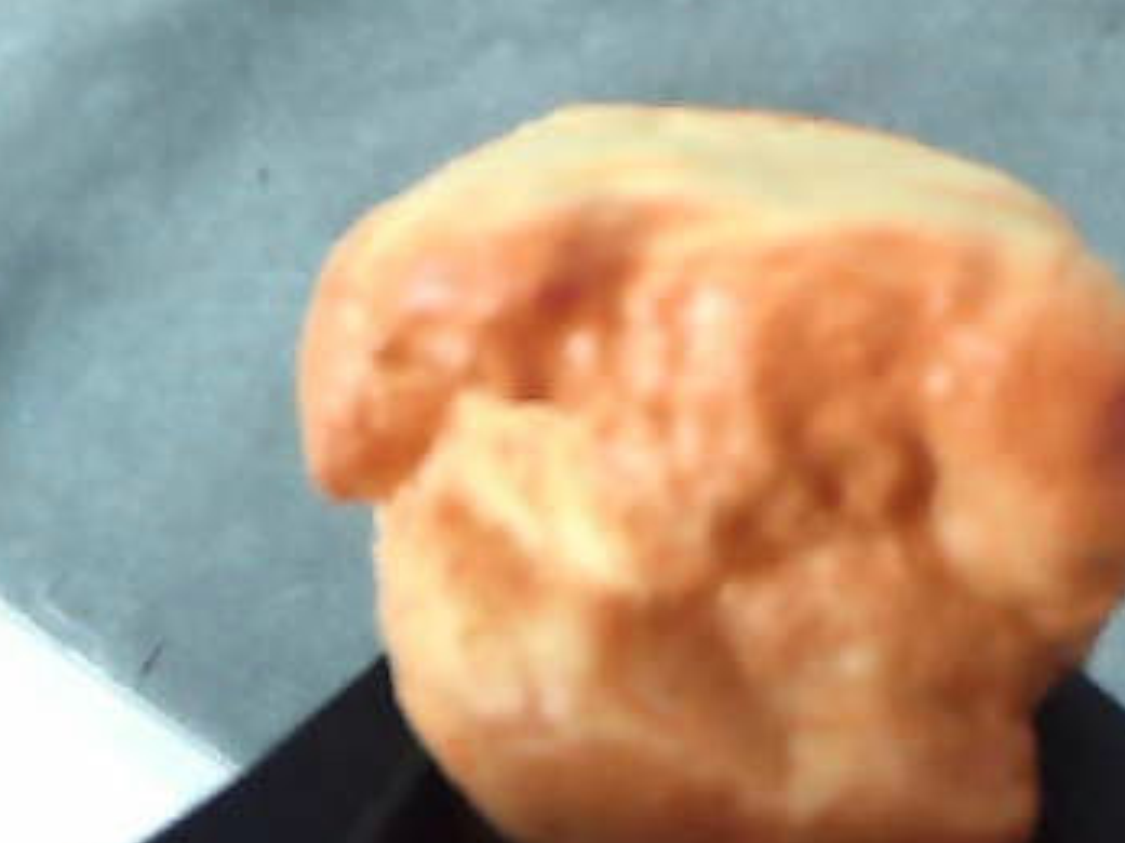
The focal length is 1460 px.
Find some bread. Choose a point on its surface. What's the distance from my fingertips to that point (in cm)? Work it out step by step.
Where the fingertips would meet: pixel (721, 592), depth ~ 12.3 cm
Bread: pixel (766, 439), depth ~ 7.4 cm
Ahead = object depth - fingertip depth = 7.4 - 12.3 = -4.9 cm
Right of the fingertips ~ 0.2 cm
Down from the fingertips ~ -2.0 cm
Distance = sqrt(ahead**2 + right**2 + down**2) = sqrt((-4.9)**2 + 0.2**2 + (-2.0)**2) = 5.3 cm
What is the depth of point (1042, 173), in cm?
35.9
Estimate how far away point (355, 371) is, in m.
0.079
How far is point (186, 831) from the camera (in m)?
0.079
